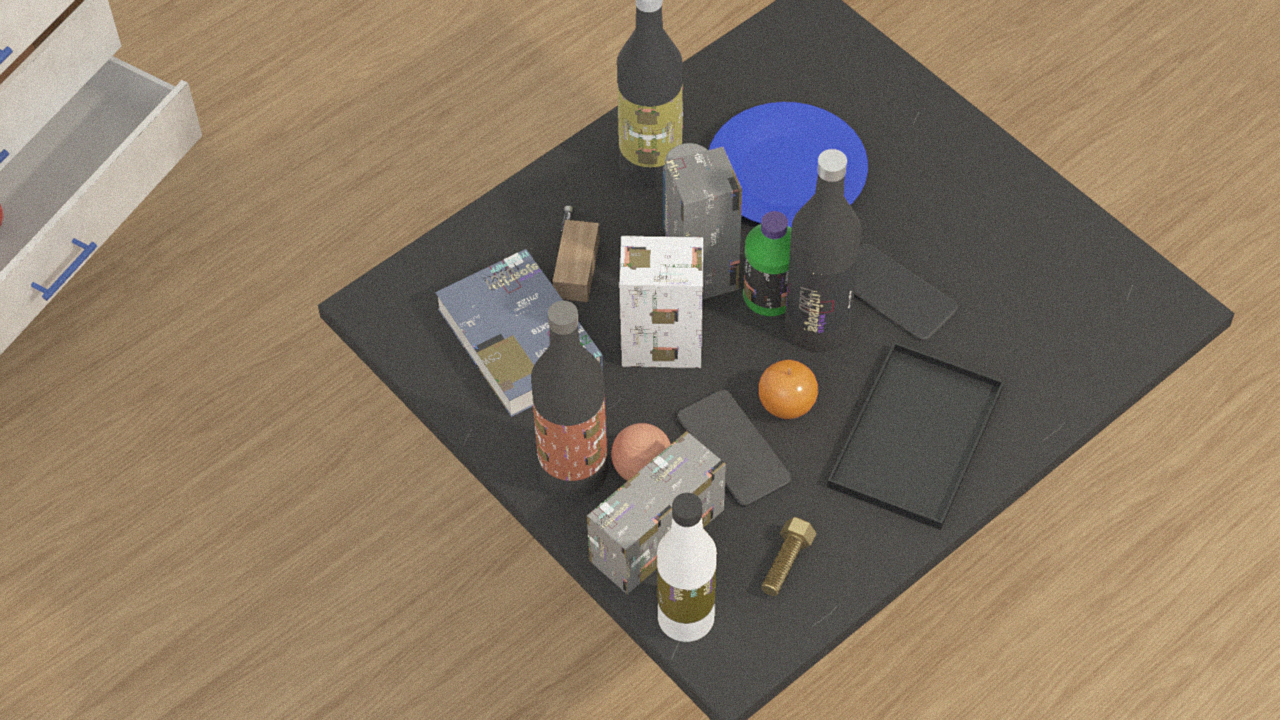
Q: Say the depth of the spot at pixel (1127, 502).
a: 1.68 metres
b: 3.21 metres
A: b
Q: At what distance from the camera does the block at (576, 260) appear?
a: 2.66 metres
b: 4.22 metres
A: a
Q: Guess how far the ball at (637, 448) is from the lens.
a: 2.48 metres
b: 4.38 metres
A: a
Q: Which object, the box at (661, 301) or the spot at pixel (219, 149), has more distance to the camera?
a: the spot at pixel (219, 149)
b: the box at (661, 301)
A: a
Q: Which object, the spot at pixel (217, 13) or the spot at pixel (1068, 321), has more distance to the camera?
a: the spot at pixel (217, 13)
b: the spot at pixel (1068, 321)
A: a
